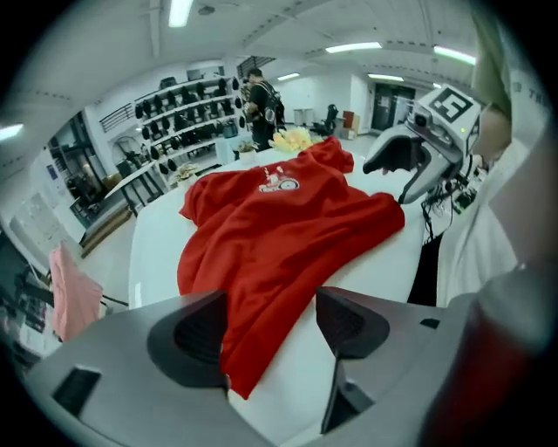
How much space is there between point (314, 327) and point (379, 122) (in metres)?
7.891

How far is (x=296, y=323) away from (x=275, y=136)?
61.6 cm

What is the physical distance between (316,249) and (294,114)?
6.744 metres

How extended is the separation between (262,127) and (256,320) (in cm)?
182.6

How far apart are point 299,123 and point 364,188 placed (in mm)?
6369

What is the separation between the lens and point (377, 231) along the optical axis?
188 millimetres

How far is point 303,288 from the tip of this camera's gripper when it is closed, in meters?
0.043

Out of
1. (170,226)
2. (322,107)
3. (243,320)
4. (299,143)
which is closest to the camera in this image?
(243,320)

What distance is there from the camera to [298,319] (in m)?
0.128

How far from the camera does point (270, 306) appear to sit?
126mm

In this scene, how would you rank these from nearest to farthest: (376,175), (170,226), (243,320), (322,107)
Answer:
(243,320) < (170,226) < (376,175) < (322,107)

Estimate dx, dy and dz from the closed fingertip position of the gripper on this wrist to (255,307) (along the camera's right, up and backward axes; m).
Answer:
(-0.030, -0.038, -0.017)

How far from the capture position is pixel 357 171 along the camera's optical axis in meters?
0.363

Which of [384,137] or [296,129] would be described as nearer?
[384,137]

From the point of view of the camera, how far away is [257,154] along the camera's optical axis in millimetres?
522

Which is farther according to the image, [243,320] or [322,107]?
[322,107]

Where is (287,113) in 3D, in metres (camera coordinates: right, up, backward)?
(0.521, 5.125, -5.070)

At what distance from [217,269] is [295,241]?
0.109m

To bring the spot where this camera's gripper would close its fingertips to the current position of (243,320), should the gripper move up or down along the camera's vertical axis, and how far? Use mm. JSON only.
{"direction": "down", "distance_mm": 50}

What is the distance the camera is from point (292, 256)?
0.157 meters

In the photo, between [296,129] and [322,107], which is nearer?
[296,129]

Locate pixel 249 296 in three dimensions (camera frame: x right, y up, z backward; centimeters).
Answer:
(-2.9, -8.2, -13.5)

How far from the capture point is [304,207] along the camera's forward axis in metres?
0.206

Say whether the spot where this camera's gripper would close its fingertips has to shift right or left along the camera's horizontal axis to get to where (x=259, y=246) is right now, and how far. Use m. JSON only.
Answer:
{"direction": "left", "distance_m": 0.031}

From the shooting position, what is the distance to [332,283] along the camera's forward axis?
0.501 ft

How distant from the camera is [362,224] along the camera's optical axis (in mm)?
186

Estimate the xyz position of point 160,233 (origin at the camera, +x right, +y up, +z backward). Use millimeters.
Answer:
(-267, -23, -246)
